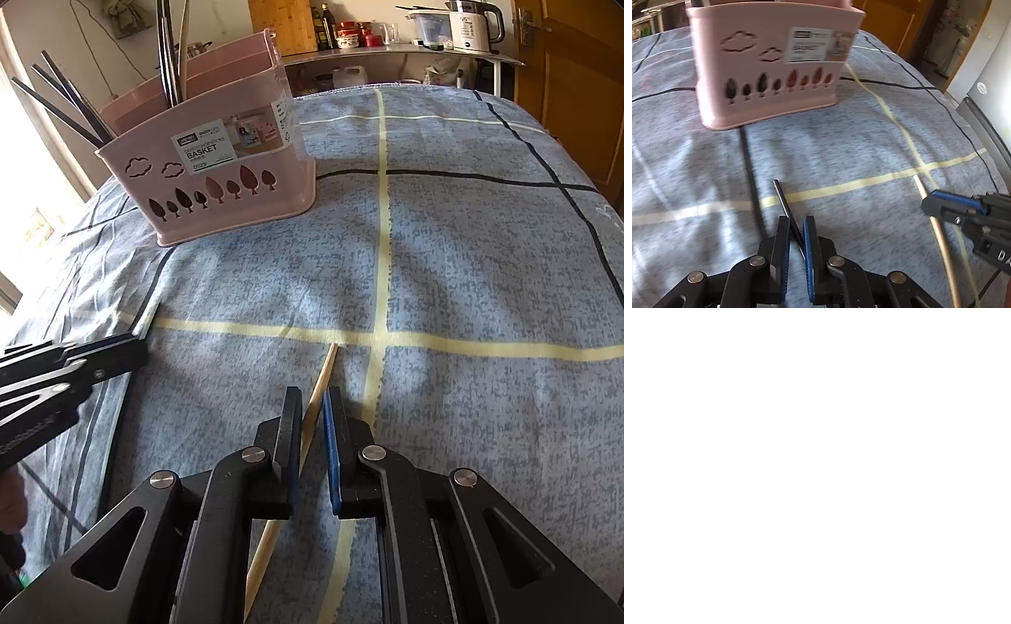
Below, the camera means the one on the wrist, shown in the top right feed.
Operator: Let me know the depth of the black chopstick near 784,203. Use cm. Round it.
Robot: 13 cm.
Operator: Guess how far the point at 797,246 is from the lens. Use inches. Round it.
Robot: 5 in.
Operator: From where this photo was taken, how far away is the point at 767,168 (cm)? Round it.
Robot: 15 cm.
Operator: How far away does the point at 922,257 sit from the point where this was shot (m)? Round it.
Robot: 0.13 m.
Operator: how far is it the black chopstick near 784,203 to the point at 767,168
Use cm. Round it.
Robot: 3 cm.
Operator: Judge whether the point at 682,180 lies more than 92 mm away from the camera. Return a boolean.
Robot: True
